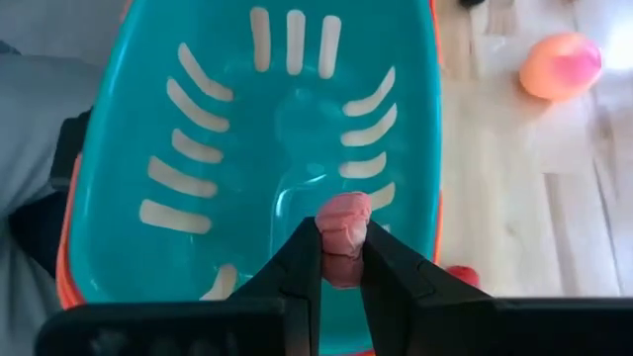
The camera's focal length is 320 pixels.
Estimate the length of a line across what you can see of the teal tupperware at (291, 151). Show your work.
Physical size ≈ 16.0 cm
Endpoints: (84, 151), (439, 151)
Size in pixels = 439 - 84 = 355 px
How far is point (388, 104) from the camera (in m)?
0.221
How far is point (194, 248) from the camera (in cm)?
22.4
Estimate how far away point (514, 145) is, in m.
0.261
